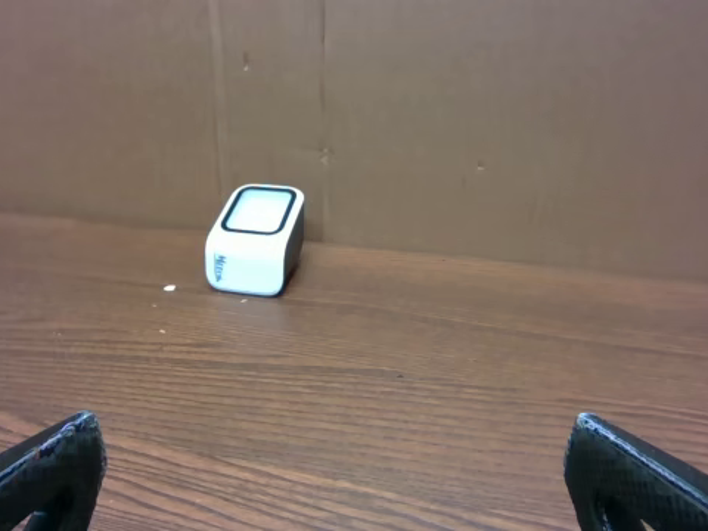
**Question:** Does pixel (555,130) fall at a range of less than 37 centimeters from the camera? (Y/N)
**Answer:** N

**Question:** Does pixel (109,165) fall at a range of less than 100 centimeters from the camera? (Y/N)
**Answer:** Y

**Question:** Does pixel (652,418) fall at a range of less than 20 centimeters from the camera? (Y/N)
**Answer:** N

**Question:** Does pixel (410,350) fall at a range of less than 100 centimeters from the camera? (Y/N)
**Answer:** Y

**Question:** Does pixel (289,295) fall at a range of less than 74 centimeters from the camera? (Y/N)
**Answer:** Y

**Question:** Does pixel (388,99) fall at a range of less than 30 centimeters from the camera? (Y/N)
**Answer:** N

